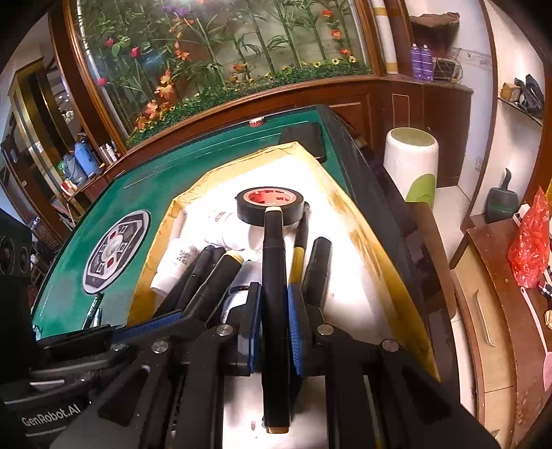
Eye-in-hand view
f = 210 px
Operator: Depth to point (273, 286), please.
Robot: 11.6 cm
Operator: How distant is point (297, 113) from point (403, 85)?
Robot: 85.1 cm
Operator: If I'm looking through this camera, how far away is point (369, 134)?
Robot: 109.6 cm
